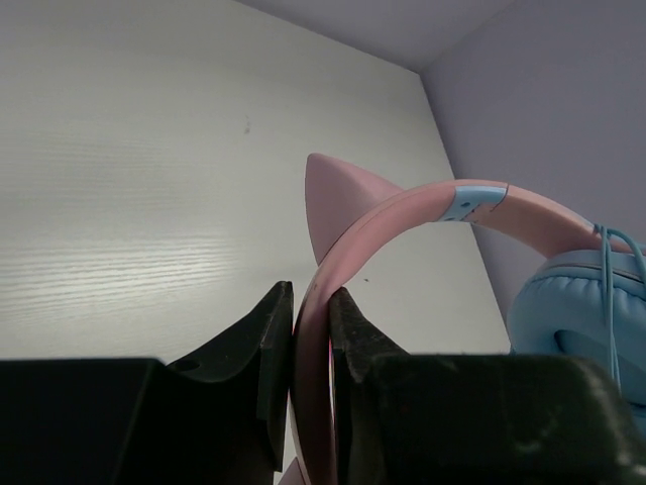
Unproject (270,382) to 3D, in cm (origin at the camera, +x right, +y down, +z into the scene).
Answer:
(-1.1, 2.7, 8.0)

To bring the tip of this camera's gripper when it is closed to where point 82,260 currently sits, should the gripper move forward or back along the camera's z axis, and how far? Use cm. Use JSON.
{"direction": "forward", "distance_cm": 14.8}

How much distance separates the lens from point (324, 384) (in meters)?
0.12

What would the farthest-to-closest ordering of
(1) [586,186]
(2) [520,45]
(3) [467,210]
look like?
(2) [520,45] → (1) [586,186] → (3) [467,210]

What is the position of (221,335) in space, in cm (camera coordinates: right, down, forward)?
(-2.5, 2.1, 9.5)

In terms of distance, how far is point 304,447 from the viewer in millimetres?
120

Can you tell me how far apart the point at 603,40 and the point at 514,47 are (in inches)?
5.16

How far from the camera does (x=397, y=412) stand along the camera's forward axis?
3.1 cm

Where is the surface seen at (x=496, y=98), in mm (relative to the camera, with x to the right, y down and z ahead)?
(305, -267, 702)

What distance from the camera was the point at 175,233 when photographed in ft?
1.16

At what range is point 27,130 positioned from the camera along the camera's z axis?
0.982ft

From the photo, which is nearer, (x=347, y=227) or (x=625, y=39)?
(x=347, y=227)

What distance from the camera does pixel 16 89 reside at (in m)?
0.30

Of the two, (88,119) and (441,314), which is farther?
(441,314)

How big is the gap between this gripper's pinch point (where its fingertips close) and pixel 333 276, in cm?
1.9

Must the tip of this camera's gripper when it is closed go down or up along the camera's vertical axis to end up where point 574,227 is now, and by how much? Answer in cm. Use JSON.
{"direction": "up", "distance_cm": 2.4}

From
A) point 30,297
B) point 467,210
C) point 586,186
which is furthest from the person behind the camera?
point 586,186

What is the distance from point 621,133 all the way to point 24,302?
0.74m

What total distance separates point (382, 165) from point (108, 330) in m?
0.44

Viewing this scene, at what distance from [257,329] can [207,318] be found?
270mm

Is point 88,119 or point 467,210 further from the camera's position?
point 88,119

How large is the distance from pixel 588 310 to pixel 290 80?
46.9 centimetres

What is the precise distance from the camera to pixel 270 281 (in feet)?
1.33

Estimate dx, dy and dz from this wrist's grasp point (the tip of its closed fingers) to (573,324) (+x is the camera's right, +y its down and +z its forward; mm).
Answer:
(108, 15, 12)

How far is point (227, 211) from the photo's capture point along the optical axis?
1.301 ft

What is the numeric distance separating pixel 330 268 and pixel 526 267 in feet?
2.14

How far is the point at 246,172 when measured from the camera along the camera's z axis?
0.43 metres
